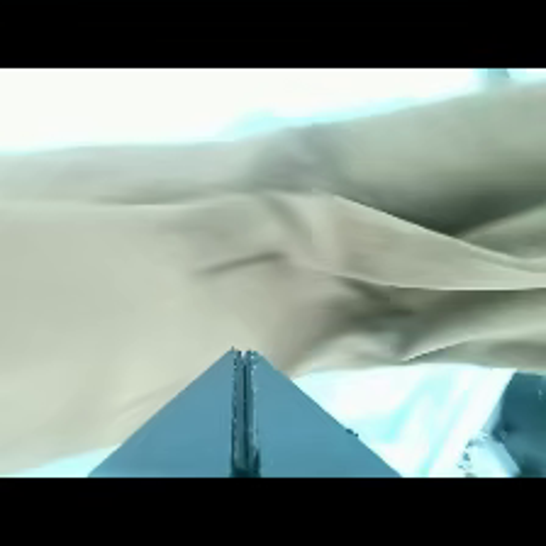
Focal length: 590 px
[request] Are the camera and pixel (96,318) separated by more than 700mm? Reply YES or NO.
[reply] NO
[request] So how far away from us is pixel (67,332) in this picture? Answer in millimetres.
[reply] 293mm
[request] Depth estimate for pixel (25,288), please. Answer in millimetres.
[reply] 278mm
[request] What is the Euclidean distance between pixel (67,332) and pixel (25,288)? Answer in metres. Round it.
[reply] 0.03m
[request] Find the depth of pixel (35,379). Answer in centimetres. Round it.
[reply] 29cm
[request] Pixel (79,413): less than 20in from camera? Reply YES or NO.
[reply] YES
